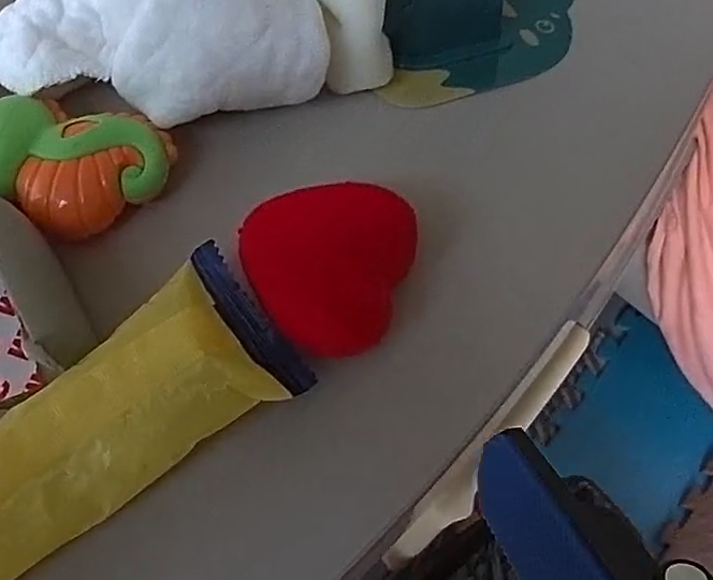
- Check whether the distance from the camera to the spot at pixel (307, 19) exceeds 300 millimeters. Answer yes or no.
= No
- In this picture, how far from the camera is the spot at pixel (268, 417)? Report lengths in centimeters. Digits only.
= 16.6
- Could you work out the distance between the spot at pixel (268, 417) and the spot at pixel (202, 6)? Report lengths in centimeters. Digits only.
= 11.4
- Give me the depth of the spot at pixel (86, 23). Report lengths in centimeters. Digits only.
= 19.9
